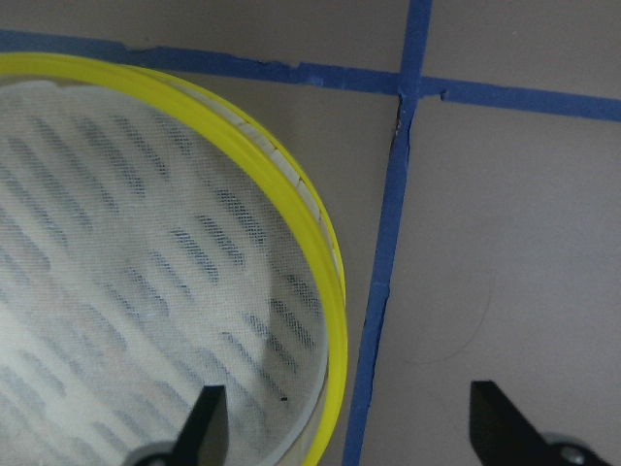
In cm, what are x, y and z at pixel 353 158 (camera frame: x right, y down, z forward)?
(1.8, -3.4, 21.2)

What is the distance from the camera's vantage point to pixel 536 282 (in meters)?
0.227

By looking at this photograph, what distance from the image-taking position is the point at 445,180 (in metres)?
0.214

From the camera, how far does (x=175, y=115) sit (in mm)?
150

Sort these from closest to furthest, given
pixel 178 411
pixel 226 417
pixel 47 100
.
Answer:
pixel 226 417 → pixel 47 100 → pixel 178 411

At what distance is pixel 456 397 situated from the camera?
0.244 metres

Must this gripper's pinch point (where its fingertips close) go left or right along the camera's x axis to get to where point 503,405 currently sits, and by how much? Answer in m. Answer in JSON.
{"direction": "right", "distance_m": 0.043}

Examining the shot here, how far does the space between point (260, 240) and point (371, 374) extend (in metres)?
0.100

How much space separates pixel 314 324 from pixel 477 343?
93 mm

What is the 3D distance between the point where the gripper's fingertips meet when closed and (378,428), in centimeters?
10.6

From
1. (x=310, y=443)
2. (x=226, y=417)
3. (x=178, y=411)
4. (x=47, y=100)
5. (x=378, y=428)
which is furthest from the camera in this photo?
(x=378, y=428)

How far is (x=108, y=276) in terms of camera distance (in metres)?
0.204

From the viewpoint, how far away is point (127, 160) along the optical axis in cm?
18.9

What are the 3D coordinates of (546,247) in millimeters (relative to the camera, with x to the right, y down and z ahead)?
(114, 8, 222)

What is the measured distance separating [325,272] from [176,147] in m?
0.083

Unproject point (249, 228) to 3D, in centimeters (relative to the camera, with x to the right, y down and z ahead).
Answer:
(-2.9, -0.1, 19.8)

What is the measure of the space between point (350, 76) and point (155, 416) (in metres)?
0.192

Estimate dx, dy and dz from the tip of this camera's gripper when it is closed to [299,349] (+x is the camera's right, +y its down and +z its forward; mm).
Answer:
(-19, -5, 49)

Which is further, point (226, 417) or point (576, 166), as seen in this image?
point (576, 166)

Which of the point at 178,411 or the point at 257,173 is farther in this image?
the point at 178,411

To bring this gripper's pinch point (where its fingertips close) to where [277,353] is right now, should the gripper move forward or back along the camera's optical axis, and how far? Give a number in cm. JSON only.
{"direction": "forward", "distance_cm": 5.2}

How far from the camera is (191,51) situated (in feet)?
0.657

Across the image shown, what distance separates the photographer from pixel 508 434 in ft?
0.385

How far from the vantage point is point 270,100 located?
8.07 inches

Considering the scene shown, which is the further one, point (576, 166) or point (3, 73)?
point (576, 166)

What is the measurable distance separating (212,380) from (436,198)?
0.461 ft

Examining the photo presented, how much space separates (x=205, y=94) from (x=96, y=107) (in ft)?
0.150
